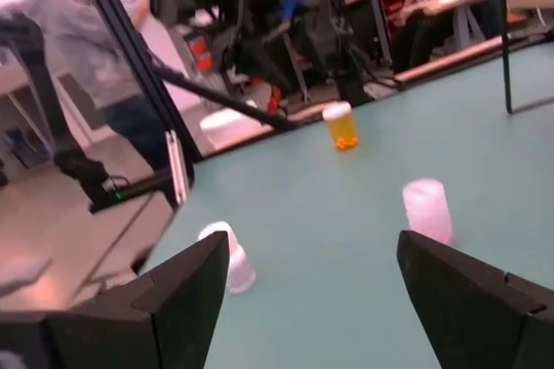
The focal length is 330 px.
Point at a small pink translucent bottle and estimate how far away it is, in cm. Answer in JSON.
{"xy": [424, 193], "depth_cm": 26.3}
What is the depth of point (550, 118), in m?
0.40
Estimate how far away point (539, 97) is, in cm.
44.6
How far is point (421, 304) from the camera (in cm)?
9.2
